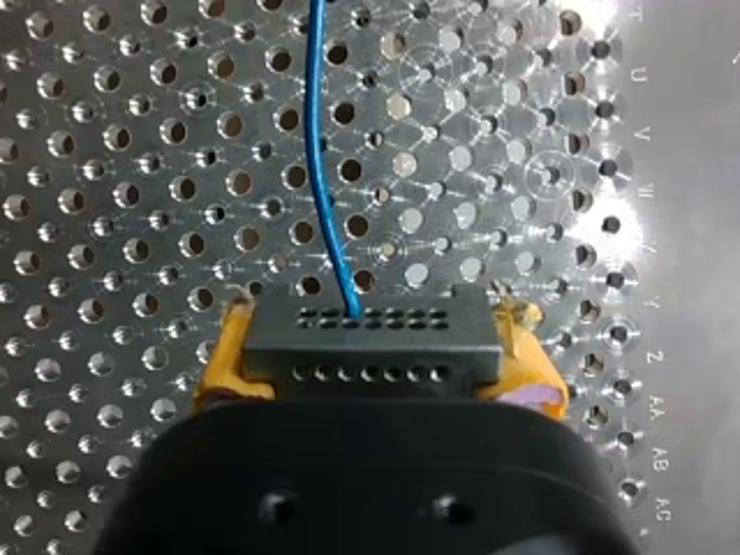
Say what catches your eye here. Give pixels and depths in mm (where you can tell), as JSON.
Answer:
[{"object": "black connector", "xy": [368, 341], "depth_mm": 113}, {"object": "thin blue cable", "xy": [315, 149]}]

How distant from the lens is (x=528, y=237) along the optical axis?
9.89 inches

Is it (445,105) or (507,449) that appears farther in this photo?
(445,105)

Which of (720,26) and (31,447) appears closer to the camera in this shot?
(720,26)

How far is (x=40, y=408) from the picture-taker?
261 mm

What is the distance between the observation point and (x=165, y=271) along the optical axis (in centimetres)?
25.5

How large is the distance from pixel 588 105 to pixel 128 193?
16.7 cm

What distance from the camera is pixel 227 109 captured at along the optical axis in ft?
0.804

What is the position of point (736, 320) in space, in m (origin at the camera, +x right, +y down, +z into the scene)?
(0.134, 0.016, 0.255)

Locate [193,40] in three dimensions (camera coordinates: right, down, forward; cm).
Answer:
(-6.2, -8.3, 24.4)

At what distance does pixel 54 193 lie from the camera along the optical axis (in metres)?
0.249

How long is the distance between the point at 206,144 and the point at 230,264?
0.143 feet

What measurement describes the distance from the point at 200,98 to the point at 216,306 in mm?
75

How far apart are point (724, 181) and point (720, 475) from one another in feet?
0.361

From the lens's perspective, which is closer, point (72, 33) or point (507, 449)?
point (507, 449)

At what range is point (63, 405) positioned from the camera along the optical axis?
0.261 metres

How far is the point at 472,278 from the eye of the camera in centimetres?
25.4

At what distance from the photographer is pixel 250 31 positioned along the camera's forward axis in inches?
9.57
